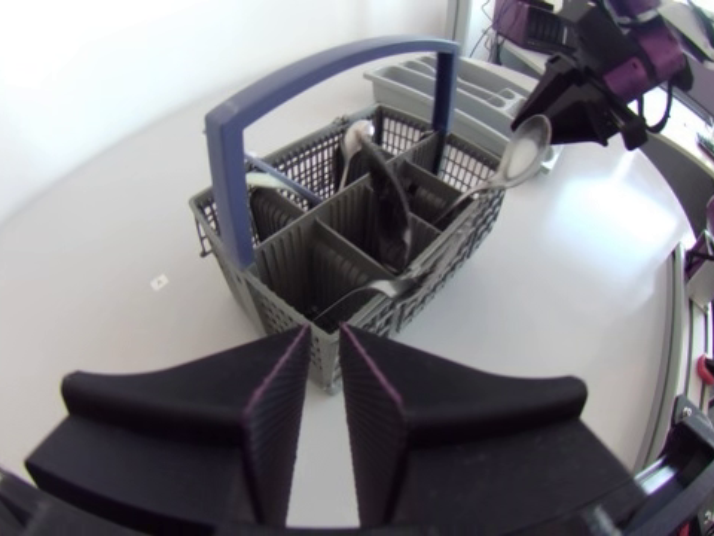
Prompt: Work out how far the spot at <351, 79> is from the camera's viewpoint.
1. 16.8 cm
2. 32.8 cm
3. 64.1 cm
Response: 3

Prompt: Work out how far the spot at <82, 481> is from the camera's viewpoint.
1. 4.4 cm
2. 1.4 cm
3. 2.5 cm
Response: 3

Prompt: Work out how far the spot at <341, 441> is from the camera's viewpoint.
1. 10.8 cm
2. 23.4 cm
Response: 2

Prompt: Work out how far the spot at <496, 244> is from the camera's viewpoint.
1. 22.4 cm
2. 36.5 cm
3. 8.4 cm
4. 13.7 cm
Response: 2

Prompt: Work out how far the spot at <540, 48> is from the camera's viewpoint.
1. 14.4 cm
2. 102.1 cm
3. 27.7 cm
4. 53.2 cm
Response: 2

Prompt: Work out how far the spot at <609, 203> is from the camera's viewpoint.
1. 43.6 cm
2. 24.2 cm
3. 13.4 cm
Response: 1

